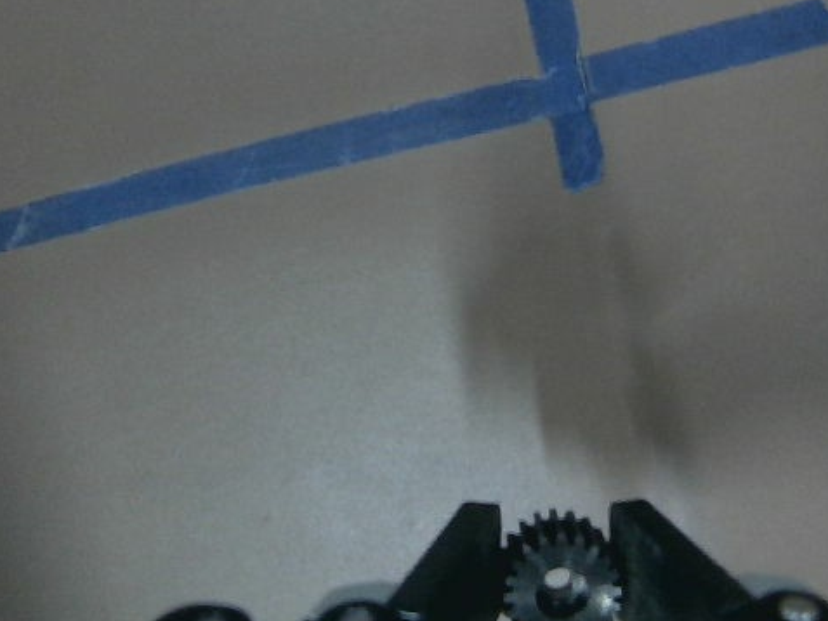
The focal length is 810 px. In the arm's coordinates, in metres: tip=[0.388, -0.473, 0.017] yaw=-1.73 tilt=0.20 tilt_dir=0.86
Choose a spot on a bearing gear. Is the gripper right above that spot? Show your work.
Bearing gear: at (561, 583)
Where the gripper would land: (563, 503)
Gap right in the image: about 0.004 m
Gap up in the image: about 0.000 m
Image right, in the arm's axes = (cos(yaw), sin(yaw)) = (cos(-1.73), sin(-1.73)) = (-0.159, -0.987)
Image up, in the arm's axes = (-sin(yaw), cos(yaw)) = (0.987, -0.159)
Move = gap right * image right + gap up * image up = 0.004 * (-0.159, -0.987) + 0.000 * (0.987, -0.159) = (-0.001, -0.004) m
Target = tip + move = (0.388, -0.473) + (-0.001, -0.004) = (0.387, -0.477) m
Length of the move = sqrt((-0.001)^2 + (-0.004)^2) = 0.004 m
Lined up (within 0.02 m)? 0.004 < 0.02, so yes
